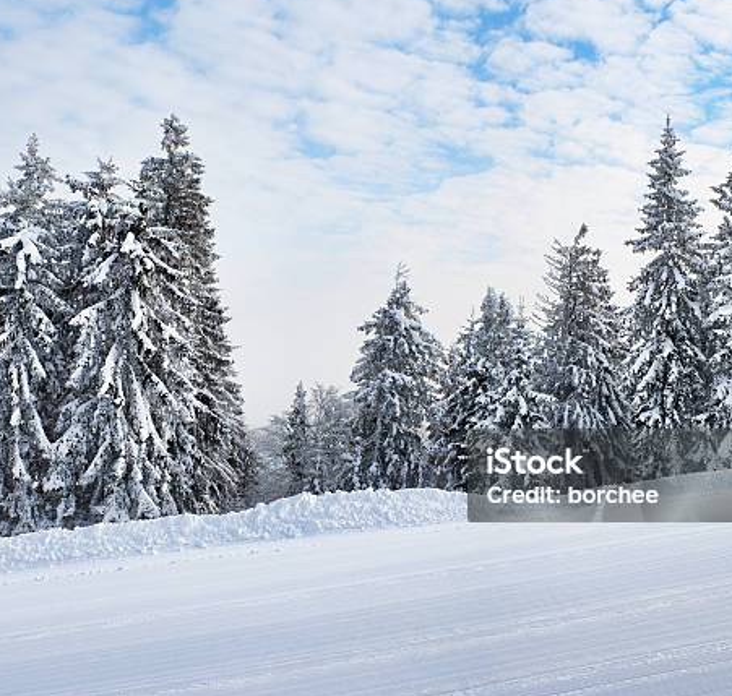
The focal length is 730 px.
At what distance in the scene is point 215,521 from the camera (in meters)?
13.8

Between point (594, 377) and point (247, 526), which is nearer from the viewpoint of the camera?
point (247, 526)

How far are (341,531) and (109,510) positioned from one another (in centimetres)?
870

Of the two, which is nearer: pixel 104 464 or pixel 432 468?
pixel 104 464

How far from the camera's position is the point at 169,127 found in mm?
25756

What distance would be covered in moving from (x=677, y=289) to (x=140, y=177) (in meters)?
19.3

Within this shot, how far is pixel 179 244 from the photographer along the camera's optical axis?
22.9m

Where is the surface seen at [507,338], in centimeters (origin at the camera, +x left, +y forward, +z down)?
(-580, 2984, -41)

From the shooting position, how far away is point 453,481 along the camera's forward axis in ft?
103

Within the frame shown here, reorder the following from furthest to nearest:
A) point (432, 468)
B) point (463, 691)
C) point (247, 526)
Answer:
point (432, 468) → point (247, 526) → point (463, 691)

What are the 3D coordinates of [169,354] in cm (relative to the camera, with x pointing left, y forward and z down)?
(580, 2169, 18)

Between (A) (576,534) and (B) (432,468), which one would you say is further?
(B) (432,468)

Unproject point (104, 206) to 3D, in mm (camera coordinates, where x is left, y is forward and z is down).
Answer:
(7682, 21448, -4160)

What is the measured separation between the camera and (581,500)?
1684cm

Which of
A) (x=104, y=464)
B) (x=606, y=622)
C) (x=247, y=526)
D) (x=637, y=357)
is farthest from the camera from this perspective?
(x=637, y=357)

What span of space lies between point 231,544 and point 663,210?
20241 millimetres

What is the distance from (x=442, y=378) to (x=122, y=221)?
589 inches

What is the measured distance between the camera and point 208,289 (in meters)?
27.3

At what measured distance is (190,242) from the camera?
84.1 ft

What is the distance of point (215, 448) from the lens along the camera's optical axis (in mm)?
25602

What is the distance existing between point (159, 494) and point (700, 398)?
1840cm

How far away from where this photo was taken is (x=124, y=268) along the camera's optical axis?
68.8ft

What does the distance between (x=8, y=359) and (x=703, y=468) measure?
22562 mm
